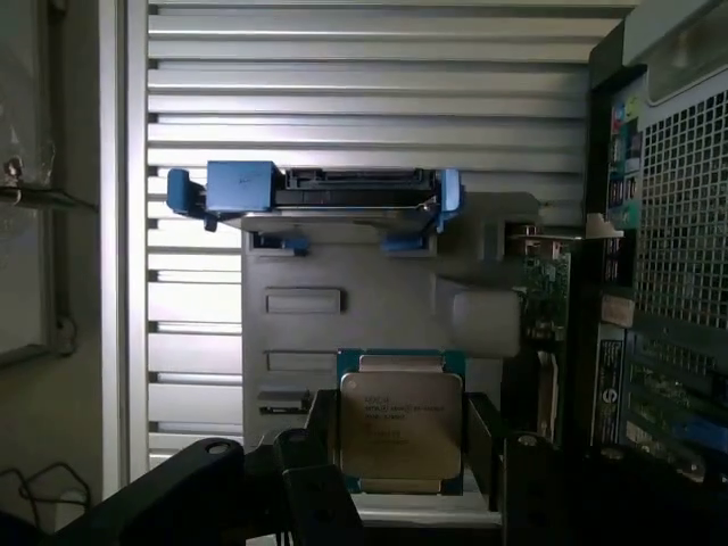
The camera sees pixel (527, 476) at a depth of 0.088 metres.
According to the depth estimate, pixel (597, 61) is 0.300 metres from the camera.
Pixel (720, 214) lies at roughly 0.207 metres from the camera.
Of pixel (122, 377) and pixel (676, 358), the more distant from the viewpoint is pixel (122, 377).
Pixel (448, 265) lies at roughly 0.327 metres from the camera.
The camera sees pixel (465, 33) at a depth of 0.327 metres.
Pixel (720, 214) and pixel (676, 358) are 0.080 metres apart.
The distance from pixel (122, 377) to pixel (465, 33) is 0.372 metres.
